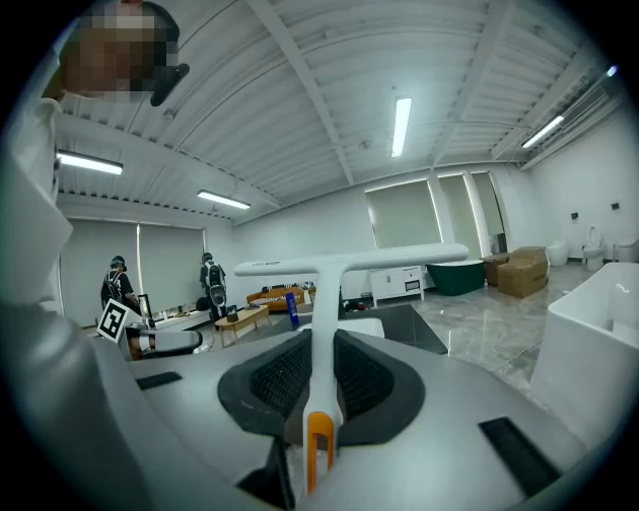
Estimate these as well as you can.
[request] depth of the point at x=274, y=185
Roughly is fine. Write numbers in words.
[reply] three hundred seven centimetres
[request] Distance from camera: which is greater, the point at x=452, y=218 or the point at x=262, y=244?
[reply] the point at x=262, y=244
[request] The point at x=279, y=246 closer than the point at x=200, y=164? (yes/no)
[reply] no
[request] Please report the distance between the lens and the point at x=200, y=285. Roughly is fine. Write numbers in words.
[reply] three hundred forty-four centimetres
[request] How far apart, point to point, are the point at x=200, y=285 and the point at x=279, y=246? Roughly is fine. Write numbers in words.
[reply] two hundred thirty-nine centimetres
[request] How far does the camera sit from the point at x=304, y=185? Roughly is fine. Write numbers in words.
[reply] three hundred thirty-four centimetres
